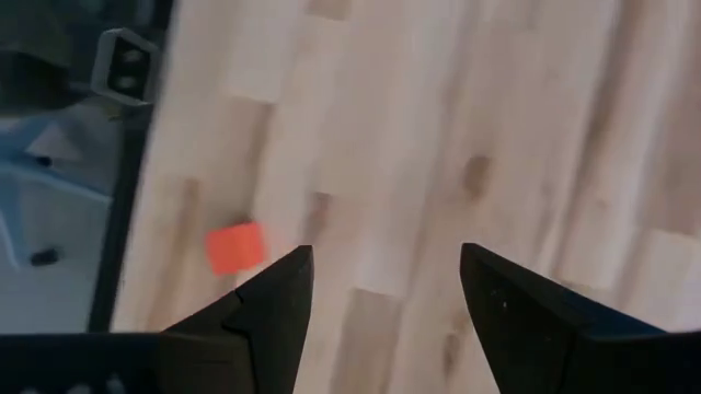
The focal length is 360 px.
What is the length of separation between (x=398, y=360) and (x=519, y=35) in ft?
0.81

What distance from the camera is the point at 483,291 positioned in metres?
0.09

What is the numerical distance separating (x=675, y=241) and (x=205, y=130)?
34.3 centimetres

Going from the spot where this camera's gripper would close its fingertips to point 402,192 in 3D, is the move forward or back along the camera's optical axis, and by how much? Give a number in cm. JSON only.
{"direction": "forward", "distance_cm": 14.8}

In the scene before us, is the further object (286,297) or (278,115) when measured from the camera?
(278,115)

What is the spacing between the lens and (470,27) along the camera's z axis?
0.25 metres

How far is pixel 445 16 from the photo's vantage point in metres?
0.25

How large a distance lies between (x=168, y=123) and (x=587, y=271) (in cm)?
32.7

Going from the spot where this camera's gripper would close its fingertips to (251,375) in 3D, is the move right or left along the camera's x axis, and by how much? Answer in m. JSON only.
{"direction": "left", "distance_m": 0.029}

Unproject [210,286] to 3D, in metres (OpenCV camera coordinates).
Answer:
(-0.114, 0.068, 0.274)

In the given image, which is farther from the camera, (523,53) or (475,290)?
(523,53)

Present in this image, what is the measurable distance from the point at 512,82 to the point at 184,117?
243 millimetres

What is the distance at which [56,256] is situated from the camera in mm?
1148

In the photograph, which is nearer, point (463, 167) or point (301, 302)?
point (301, 302)

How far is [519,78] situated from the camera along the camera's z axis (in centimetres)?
24.7

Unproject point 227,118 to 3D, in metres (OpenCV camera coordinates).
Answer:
(-0.099, -0.060, 0.268)

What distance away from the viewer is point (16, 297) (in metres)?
1.17

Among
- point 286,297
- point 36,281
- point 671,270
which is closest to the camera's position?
point 286,297

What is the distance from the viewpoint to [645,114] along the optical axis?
0.785 ft

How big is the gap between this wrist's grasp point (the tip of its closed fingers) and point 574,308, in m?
0.05

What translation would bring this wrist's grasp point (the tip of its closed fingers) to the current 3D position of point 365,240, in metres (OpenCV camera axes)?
(-0.005, 0.012, 0.152)

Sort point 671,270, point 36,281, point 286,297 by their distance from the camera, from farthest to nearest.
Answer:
point 36,281 → point 671,270 → point 286,297

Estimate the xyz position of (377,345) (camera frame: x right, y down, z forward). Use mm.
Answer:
(14, 109, 263)

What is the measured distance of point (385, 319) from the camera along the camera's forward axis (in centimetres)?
26.1

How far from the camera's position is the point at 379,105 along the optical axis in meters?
0.26

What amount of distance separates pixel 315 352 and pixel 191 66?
0.781ft

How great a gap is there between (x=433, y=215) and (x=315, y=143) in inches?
3.92
